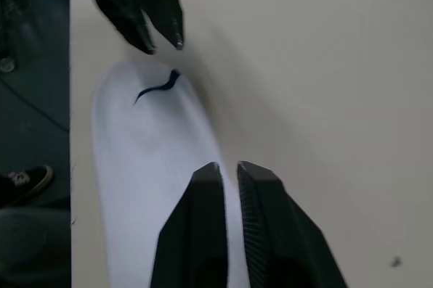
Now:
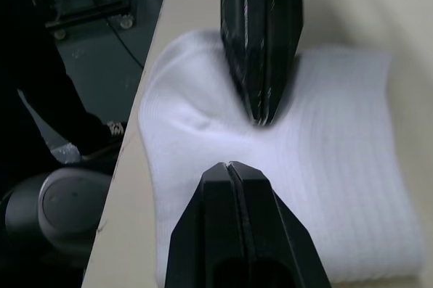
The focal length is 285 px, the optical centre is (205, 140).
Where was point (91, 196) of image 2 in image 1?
[31, 227]
